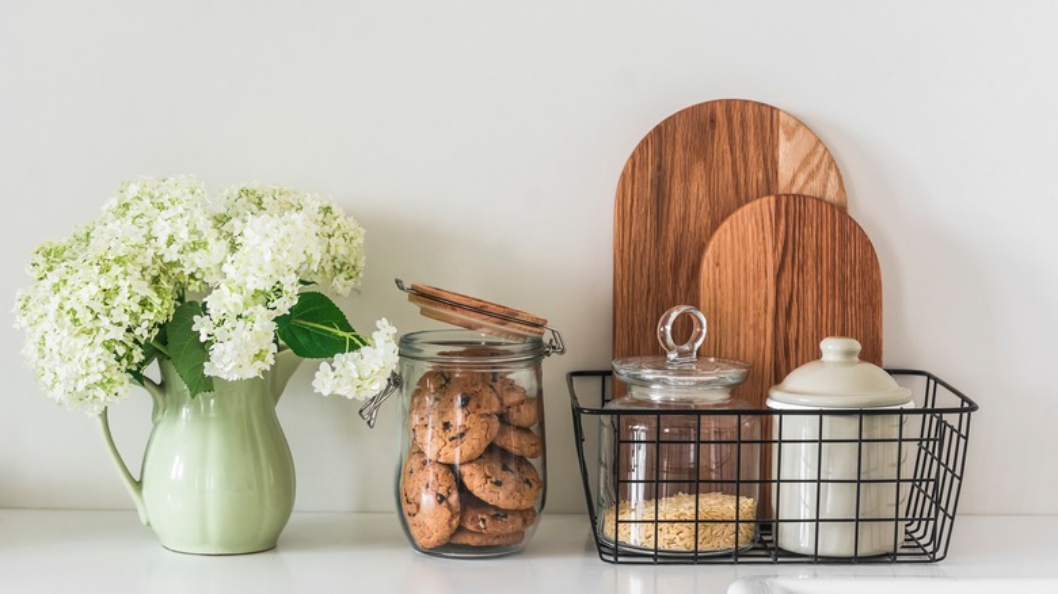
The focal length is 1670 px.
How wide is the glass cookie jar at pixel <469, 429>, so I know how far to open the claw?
13 centimeters
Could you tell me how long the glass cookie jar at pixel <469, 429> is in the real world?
19 centimeters
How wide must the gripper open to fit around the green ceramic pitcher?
15 centimeters
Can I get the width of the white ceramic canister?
10 centimeters
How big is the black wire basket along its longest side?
29 centimeters
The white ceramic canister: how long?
16 centimeters
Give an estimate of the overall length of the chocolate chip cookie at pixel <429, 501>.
7 centimeters
